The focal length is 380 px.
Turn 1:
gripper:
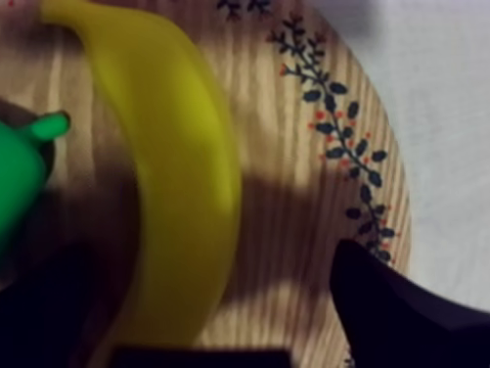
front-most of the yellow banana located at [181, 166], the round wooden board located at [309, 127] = The yellow banana
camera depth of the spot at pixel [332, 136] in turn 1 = 15 cm
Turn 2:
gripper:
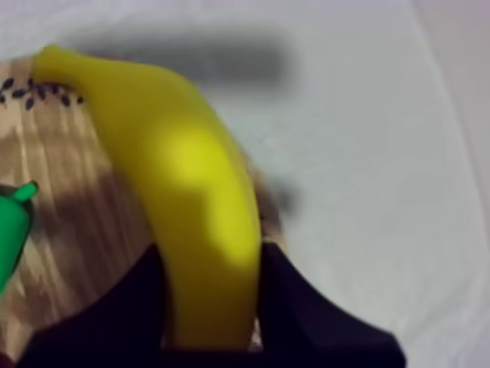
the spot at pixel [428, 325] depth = 31 cm
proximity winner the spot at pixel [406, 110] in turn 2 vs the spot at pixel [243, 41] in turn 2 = The spot at pixel [243, 41] in turn 2
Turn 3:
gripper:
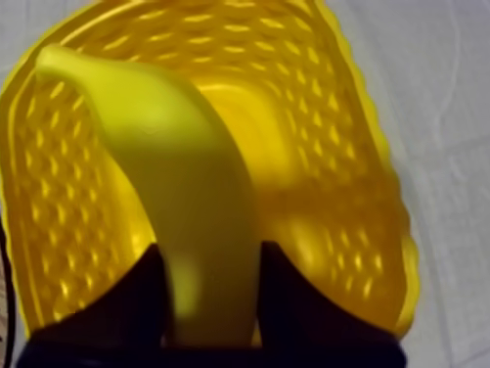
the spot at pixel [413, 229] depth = 26 cm
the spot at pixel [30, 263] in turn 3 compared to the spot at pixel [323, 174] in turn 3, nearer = The spot at pixel [30, 263] in turn 3
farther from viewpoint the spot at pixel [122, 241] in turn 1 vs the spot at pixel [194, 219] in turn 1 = The spot at pixel [122, 241] in turn 1
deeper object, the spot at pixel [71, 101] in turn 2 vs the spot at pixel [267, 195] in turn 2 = The spot at pixel [267, 195] in turn 2
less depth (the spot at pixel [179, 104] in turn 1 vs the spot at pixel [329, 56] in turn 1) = The spot at pixel [179, 104] in turn 1
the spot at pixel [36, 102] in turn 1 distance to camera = 12 cm
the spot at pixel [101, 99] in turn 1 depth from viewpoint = 12 cm
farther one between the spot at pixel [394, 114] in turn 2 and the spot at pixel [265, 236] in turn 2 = The spot at pixel [394, 114] in turn 2
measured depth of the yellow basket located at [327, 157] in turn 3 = 22 cm
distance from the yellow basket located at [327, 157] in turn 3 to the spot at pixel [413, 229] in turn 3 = 10 cm
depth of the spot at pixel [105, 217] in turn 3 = 24 cm
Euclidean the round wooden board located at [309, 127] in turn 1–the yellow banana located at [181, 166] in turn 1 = 6 cm
